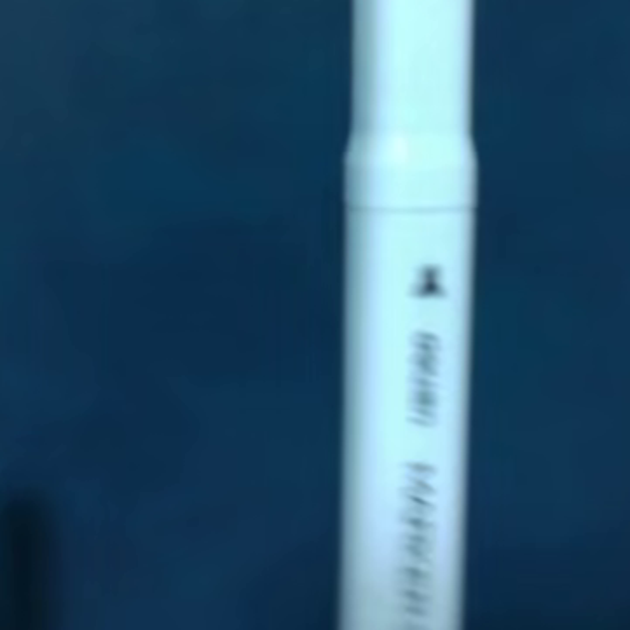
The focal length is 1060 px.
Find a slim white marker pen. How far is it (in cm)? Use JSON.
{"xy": [409, 157], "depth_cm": 13.3}
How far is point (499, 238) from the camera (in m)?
0.150
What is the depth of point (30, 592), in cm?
15.1
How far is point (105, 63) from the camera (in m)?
0.142
